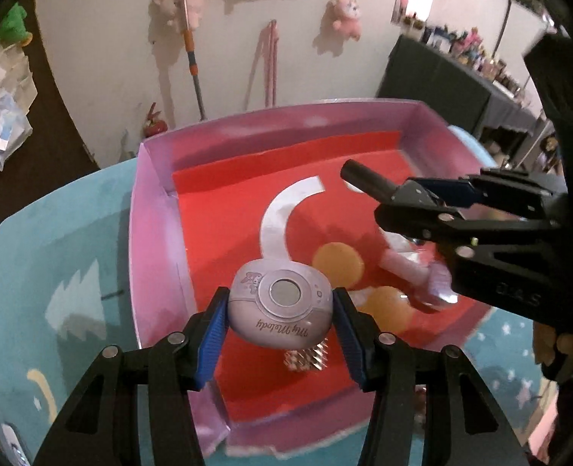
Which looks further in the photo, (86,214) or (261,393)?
(86,214)

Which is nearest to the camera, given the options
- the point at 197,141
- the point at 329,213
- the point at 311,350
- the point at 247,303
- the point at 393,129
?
the point at 247,303

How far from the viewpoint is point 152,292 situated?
11.5 cm

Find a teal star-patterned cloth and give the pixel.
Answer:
(73,264)

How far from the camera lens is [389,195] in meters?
0.13

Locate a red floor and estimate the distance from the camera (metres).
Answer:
(215, 233), 0.190 metres

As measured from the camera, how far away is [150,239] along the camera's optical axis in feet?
0.45

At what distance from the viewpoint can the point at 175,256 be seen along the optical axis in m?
0.17

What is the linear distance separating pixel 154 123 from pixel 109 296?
1077 mm

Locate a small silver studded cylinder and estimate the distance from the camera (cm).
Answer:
(307, 357), 12.4 cm

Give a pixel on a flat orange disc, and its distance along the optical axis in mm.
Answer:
(337, 260), 168 mm

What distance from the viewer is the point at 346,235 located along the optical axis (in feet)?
0.66

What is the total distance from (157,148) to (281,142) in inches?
4.51

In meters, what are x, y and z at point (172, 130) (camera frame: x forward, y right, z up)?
(0.161, -0.091, 0.083)

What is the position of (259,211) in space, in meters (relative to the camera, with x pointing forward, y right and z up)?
(0.205, -0.023, 0.019)

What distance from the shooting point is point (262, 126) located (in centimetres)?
19.2

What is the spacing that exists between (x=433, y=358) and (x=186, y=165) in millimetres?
219

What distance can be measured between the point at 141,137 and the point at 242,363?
1.29m

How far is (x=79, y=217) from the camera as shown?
19.0 cm

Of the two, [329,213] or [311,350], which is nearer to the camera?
[311,350]

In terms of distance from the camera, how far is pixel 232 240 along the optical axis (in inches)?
7.43
